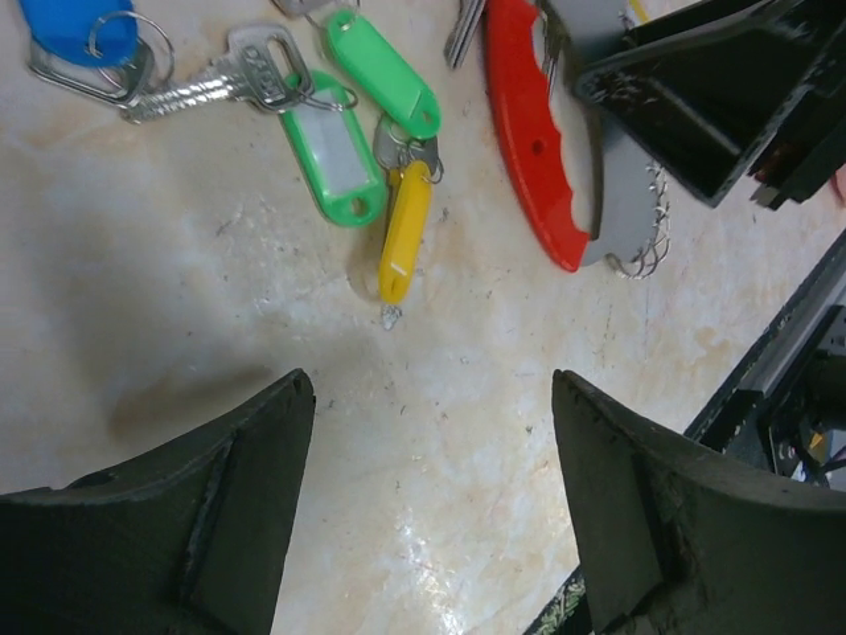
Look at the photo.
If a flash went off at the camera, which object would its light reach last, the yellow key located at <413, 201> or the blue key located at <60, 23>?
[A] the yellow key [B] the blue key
[A]
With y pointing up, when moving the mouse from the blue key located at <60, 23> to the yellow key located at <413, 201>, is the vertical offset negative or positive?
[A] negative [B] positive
[A]
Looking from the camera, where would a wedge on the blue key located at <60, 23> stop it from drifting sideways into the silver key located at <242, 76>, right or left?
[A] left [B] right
[B]
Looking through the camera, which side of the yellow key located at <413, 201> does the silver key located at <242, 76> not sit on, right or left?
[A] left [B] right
[B]
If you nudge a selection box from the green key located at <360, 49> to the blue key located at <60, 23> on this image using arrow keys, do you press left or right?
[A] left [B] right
[A]
